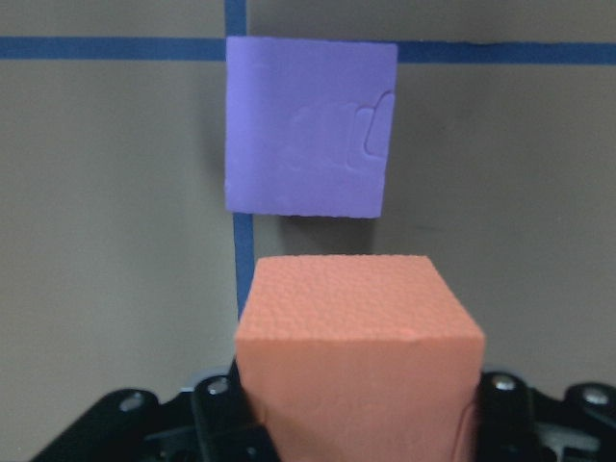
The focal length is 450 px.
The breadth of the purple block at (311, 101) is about 6 cm.
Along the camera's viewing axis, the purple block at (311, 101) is 15 cm out.
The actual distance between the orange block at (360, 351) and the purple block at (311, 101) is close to 9 cm.
